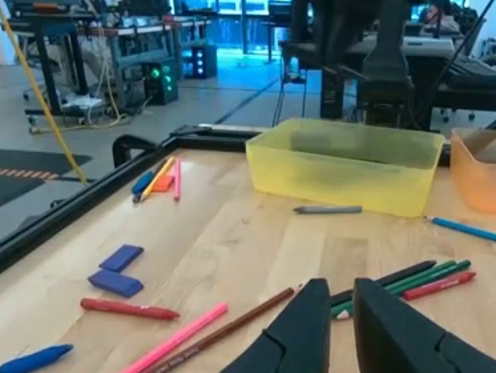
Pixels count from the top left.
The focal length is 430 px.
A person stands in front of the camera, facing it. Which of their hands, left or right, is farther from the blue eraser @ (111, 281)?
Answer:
left
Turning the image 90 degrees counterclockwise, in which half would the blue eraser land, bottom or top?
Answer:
bottom
